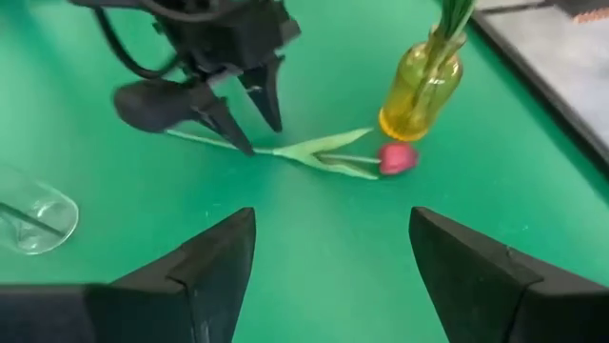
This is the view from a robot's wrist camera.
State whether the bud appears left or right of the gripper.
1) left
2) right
2
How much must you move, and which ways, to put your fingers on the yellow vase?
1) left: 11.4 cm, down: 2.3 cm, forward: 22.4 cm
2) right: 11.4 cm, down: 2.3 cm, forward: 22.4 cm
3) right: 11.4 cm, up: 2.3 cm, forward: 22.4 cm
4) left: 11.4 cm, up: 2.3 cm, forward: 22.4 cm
3
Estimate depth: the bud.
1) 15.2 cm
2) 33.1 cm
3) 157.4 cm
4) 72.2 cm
2
